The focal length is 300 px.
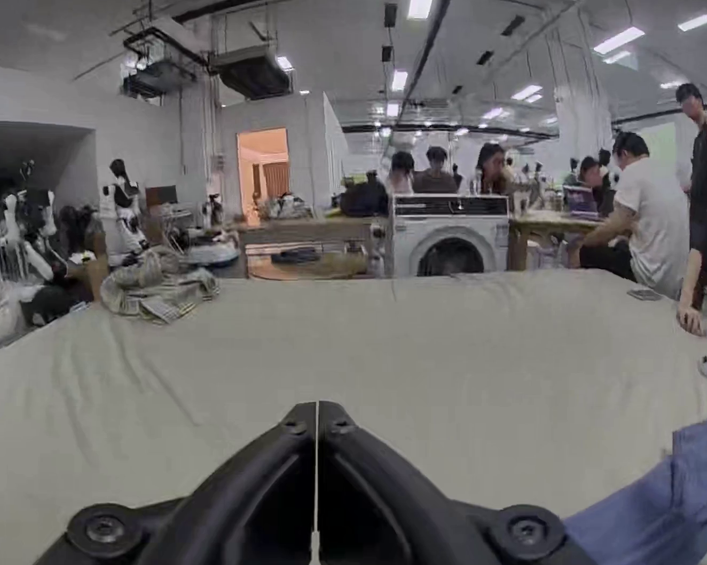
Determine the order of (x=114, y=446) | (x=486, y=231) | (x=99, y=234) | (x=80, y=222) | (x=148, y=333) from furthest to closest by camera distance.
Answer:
(x=99, y=234) > (x=80, y=222) > (x=486, y=231) > (x=148, y=333) > (x=114, y=446)

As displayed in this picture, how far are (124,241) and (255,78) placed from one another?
3.71 meters

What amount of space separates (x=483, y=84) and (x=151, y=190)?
879.3 cm

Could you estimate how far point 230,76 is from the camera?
167.38 inches

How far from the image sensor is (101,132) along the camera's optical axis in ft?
10.66

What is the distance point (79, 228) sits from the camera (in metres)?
2.94

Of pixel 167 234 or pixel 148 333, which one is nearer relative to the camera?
pixel 148 333

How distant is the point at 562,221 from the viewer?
4.415 ft

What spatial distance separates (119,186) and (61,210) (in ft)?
5.57

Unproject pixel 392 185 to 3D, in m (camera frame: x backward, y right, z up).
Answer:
(-2.859, 0.391, 0.940)

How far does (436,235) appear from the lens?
140.2cm

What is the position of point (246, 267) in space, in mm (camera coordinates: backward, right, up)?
(-1799, -660, 91)

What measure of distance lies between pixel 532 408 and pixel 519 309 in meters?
0.41

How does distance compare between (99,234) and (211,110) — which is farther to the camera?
(211,110)

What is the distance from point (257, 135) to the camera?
5939 millimetres

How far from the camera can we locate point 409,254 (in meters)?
1.44

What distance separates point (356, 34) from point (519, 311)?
833.5cm

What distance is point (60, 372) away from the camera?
378 millimetres

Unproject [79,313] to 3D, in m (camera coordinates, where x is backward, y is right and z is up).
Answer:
(-0.648, -0.804, -0.103)

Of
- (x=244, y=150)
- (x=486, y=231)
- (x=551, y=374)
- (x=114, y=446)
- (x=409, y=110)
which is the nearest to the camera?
(x=114, y=446)

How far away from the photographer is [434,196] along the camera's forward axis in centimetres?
135.5

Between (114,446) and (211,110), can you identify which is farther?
(211,110)

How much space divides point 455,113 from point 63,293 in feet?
30.39
